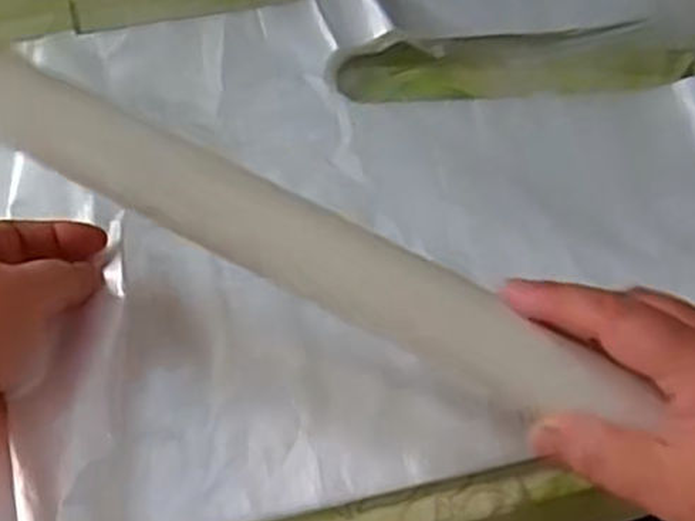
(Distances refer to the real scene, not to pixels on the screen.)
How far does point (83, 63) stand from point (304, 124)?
0.434 feet

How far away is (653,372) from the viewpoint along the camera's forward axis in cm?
34.4

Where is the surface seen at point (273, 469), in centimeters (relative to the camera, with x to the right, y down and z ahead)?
(-3.4, 9.5, 40.6)

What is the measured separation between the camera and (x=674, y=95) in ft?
1.747

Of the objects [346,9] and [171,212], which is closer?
[171,212]

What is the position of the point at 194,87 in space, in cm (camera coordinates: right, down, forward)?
(-9.0, -10.2, 51.7)

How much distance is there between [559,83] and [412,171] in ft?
0.371

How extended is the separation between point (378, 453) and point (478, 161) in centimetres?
18.3

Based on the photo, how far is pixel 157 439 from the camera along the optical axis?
16.11 inches

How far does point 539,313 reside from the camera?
36.7cm

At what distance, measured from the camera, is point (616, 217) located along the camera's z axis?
494 mm

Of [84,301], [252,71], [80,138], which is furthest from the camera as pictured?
[252,71]

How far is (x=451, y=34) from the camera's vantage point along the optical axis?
1.808ft

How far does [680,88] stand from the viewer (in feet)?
1.751

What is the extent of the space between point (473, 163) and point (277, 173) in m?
0.111

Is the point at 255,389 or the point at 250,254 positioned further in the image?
the point at 255,389

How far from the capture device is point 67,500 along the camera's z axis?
1.153 ft

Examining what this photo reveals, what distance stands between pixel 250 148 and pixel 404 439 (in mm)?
188

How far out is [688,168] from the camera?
0.509 m

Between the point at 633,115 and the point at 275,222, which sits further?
the point at 633,115

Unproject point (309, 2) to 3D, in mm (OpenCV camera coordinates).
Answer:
(-24, -160, 549)

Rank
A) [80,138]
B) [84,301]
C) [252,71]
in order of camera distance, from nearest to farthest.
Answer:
[80,138] → [84,301] → [252,71]

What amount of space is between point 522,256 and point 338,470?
0.151 m
